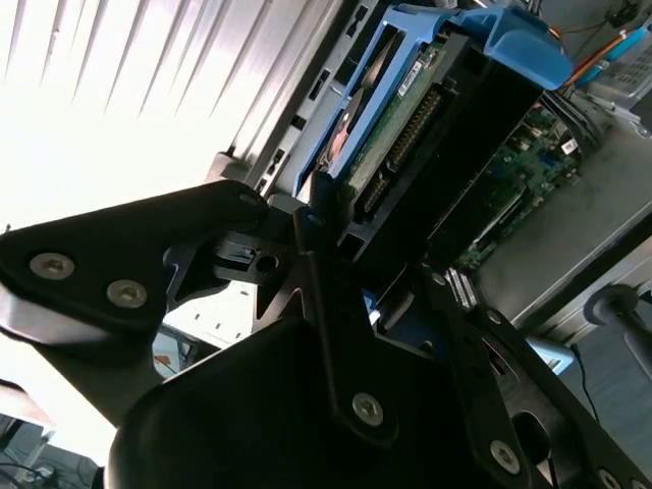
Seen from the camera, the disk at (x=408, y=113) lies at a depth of 11.8 cm.
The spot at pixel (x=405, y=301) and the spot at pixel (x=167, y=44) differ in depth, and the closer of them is the spot at pixel (x=405, y=301).
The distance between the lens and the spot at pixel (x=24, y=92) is 50.7 cm.
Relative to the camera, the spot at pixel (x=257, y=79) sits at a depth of 48.8 cm.
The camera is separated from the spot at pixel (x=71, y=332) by 6.7 cm.
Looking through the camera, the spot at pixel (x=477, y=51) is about 10.2 cm away.
